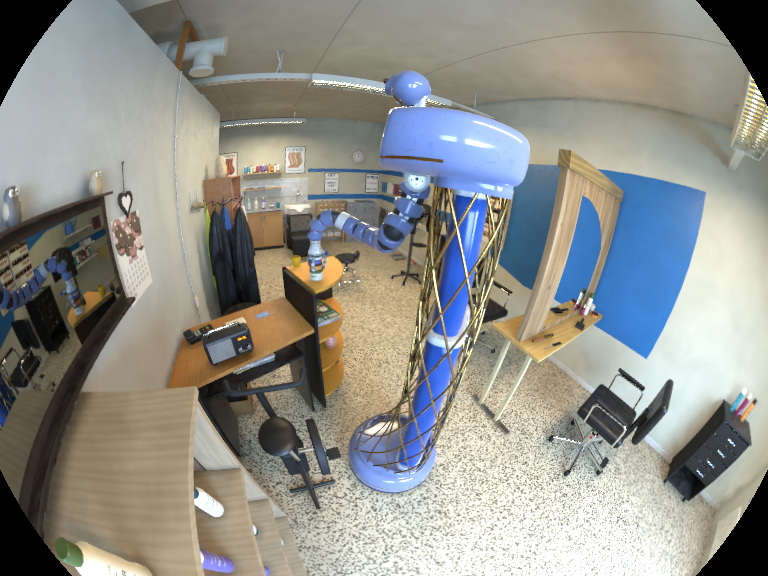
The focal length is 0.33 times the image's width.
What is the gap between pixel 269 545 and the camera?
539 millimetres

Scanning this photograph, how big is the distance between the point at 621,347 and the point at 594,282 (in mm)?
716

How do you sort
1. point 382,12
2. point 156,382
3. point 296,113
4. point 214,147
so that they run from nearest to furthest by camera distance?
1. point 156,382
2. point 382,12
3. point 214,147
4. point 296,113

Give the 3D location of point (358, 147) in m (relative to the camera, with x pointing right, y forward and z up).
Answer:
(-0.590, 5.289, 3.248)

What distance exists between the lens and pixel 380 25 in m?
1.154

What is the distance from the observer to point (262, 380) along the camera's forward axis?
2.001 m

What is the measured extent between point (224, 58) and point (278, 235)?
153.75 inches

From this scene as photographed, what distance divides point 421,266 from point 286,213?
10.215ft

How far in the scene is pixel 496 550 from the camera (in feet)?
2.701

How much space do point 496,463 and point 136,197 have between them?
2.642 metres

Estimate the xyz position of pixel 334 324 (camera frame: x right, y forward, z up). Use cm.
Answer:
(-34.3, 173.9, -25.3)

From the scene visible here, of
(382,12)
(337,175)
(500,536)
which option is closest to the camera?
(500,536)

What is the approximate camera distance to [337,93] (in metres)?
2.942

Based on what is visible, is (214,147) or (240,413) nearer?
(240,413)

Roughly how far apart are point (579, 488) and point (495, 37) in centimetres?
334.8

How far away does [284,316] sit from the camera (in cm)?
152.3

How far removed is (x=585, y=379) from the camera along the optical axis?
202.3 cm

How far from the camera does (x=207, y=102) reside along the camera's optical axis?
155.3 cm

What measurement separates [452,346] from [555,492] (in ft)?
5.475

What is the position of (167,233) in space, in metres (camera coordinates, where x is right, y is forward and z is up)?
(-1.271, 1.100, 0.320)

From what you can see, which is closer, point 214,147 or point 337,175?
point 214,147

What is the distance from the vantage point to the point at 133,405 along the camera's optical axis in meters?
0.335

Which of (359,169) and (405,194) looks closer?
(405,194)
